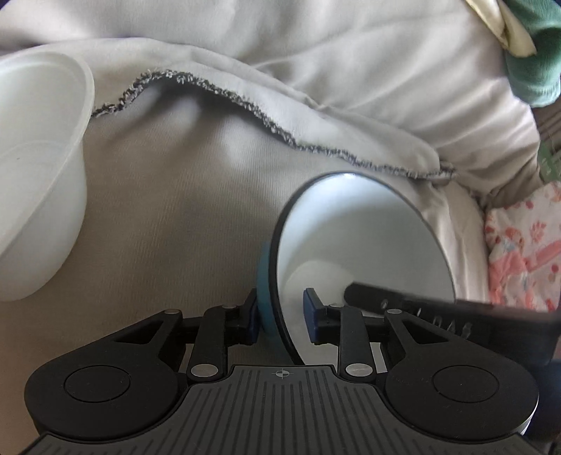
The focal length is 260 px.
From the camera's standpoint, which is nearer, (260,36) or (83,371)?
(83,371)

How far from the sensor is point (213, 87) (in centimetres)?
16.7

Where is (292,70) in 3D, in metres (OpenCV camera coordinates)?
(0.012, -0.181, 0.255)

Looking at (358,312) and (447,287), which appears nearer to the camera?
(358,312)

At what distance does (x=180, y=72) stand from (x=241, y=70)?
0.10m

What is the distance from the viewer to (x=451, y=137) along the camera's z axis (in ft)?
1.22

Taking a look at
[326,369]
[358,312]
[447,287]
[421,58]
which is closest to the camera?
[326,369]

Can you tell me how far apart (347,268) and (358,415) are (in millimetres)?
148

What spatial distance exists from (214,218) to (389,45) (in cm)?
27.6

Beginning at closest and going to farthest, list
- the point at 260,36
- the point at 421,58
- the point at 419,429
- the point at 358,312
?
the point at 419,429 < the point at 358,312 < the point at 260,36 < the point at 421,58

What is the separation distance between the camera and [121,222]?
139mm

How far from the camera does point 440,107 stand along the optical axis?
12.60 inches

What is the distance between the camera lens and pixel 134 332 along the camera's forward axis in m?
0.07

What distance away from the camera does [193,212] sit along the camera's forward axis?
0.540ft

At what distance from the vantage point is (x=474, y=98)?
297mm

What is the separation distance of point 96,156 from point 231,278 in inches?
5.07

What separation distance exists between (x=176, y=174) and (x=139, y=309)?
0.303 ft

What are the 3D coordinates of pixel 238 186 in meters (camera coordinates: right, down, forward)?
(-0.032, -0.033, 0.190)

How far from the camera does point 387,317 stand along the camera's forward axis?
88mm

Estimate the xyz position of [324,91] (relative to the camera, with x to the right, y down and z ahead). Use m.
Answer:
(0.055, -0.176, 0.295)

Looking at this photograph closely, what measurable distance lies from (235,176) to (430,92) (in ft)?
1.03

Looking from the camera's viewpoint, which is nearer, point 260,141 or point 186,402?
point 186,402

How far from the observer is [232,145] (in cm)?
19.9
